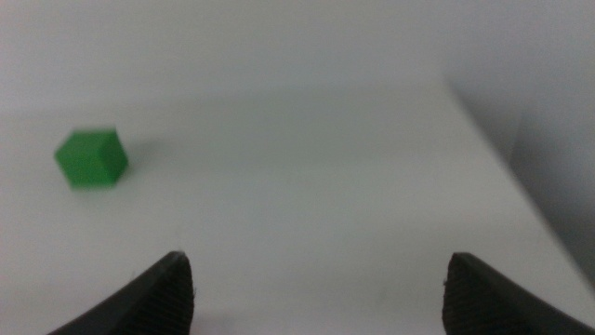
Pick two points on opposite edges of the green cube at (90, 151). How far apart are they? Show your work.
Real span ≈ 6.3 cm
Edges: (89, 130), (93, 186)
Span in the image = √((93 - 89)² + (186 - 130)²) = 56 px
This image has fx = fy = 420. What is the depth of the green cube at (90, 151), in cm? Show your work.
Depth = focal length · real span / span in the image = 420 · 6.3 / 56 = 47.2 cm
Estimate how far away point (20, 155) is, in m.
0.556
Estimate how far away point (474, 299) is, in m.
0.100
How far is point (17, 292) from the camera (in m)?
0.365
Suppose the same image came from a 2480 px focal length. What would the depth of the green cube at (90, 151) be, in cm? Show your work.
Depth = focal length · real span / span in the image = 2480 · 6.3 / 56 = 279.0 cm
